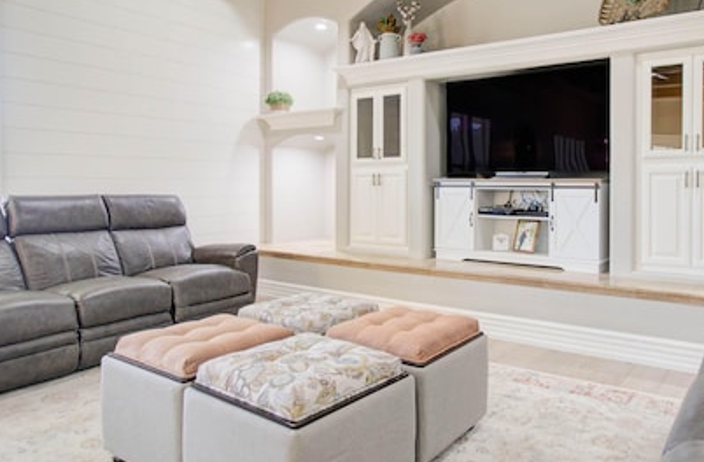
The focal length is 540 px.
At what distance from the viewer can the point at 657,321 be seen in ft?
10.4

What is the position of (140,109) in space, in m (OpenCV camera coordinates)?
(-1.79, -1.06, 4.88)

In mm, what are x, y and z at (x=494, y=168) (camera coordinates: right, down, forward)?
(1224, -530, 4434)

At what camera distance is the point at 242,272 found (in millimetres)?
4329

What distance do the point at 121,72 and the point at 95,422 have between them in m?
3.10

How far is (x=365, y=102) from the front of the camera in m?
4.99

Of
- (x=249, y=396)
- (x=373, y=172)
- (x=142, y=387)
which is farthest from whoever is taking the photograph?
(x=373, y=172)

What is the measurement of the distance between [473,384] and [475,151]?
2.65m

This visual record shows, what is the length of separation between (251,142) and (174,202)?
137 centimetres

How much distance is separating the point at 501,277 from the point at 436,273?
1.79 feet

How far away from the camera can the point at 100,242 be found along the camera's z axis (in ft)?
13.5

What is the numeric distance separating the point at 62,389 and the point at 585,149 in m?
3.67

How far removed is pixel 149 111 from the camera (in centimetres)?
495

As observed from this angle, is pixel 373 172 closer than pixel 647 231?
No

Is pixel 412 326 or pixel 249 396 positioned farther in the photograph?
pixel 412 326

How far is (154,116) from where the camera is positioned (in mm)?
4982

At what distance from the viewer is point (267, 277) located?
553 cm

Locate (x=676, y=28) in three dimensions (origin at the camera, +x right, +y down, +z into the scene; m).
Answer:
(2.09, -1.30, 3.16)

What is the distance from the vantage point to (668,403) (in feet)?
8.40

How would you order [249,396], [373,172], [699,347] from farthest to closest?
[373,172] > [699,347] > [249,396]

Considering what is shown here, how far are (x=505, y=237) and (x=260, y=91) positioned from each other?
3.08m

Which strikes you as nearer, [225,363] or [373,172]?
[225,363]

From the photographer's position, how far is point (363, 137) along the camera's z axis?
16.5ft
